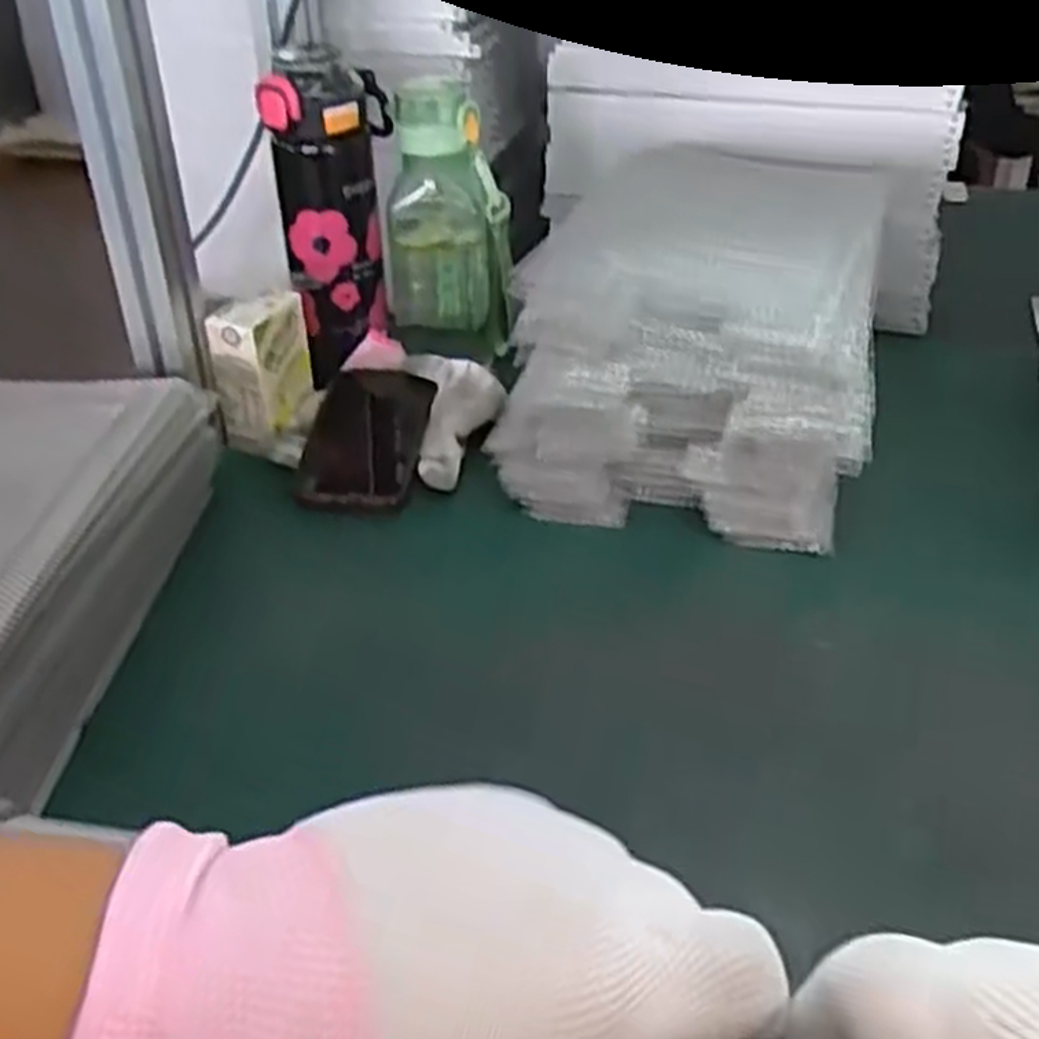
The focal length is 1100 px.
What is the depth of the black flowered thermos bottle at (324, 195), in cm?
83.9
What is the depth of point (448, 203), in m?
0.824
